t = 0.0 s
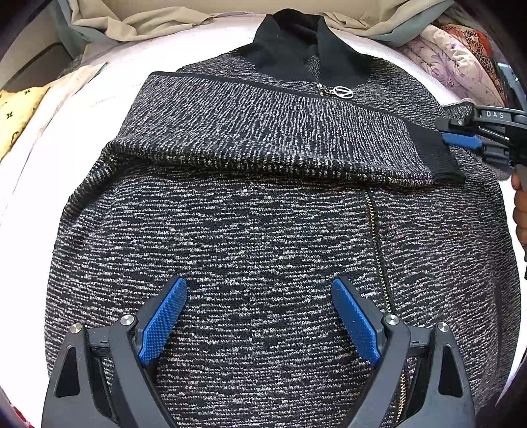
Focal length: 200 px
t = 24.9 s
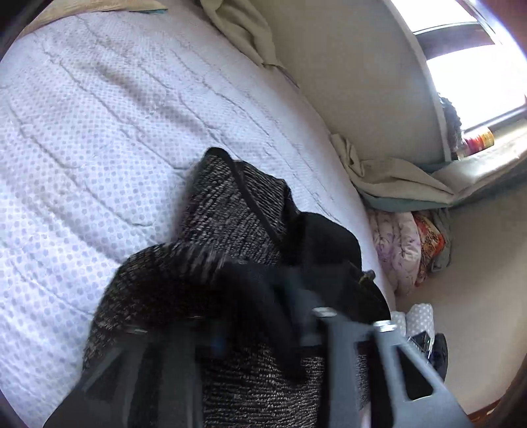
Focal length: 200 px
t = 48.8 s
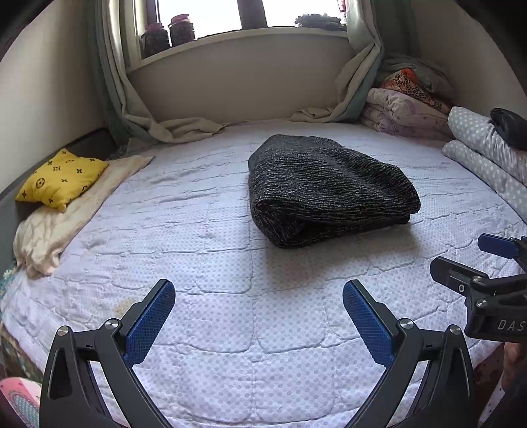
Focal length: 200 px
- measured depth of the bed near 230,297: 0.209 metres
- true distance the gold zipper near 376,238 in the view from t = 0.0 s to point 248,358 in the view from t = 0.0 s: 0.117 metres
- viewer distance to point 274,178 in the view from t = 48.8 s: 0.243 metres
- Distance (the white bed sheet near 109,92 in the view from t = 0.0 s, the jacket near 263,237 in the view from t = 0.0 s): 0.396 metres
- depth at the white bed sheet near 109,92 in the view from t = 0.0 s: 0.240 metres
